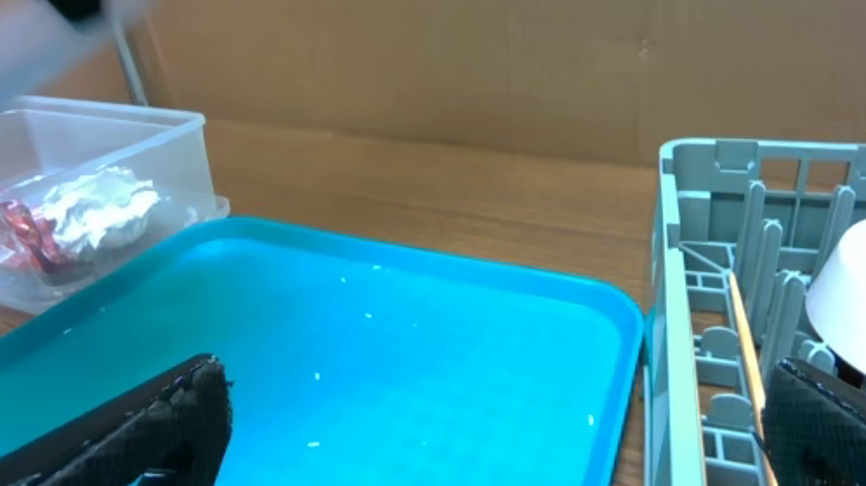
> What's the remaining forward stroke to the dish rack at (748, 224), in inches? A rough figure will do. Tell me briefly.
The dish rack at (748, 224): 11 inches.
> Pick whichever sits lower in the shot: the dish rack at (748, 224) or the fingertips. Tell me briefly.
The fingertips are lower in the shot.
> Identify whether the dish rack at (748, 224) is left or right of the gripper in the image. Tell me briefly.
The dish rack at (748, 224)? right.
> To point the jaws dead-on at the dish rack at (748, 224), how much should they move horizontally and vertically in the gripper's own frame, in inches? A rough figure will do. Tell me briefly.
It's 7 inches right and 5 inches down.
